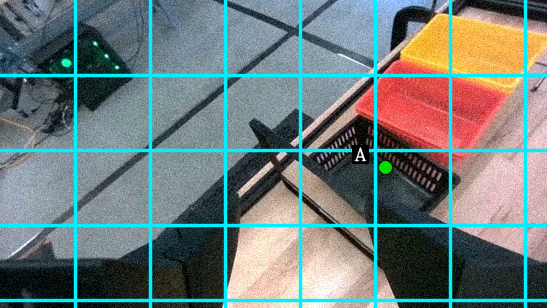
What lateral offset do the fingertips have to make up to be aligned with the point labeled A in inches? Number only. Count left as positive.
-5.9
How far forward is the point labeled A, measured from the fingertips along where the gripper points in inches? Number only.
11.1
